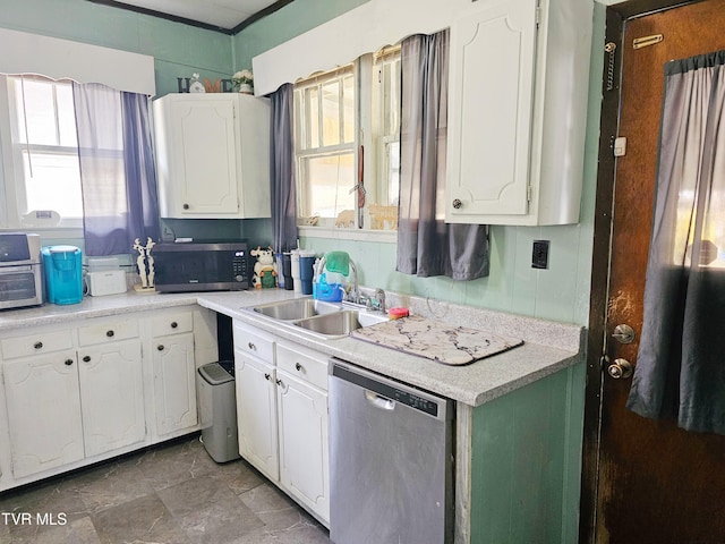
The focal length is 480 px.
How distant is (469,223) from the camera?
198 centimetres

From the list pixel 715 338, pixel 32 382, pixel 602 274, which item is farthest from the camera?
pixel 32 382

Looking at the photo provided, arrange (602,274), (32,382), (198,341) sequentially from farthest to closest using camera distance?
(198,341), (32,382), (602,274)

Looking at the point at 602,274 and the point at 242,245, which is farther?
the point at 242,245

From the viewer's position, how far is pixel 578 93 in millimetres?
1641

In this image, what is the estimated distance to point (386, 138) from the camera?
2.55m

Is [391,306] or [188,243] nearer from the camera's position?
[391,306]

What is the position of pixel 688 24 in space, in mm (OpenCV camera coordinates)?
(1001, -761, 1466)

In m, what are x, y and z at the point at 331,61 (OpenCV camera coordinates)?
(-0.17, -1.13, 2.58)

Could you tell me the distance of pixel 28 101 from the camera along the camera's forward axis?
2830 millimetres

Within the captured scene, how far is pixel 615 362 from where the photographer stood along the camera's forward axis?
170 centimetres

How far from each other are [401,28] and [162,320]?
6.72 feet

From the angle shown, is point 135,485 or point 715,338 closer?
point 715,338

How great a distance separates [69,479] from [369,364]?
2045 mm

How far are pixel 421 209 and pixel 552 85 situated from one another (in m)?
0.76

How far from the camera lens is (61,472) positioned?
102 inches

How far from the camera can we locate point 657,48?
153 cm

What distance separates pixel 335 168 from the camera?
292 cm

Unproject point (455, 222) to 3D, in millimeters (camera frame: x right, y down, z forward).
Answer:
(372, -196, 1898)

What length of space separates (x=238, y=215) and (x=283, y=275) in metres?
0.50

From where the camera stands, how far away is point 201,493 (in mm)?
2488

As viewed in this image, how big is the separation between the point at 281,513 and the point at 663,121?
228cm

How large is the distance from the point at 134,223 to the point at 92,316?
0.83m
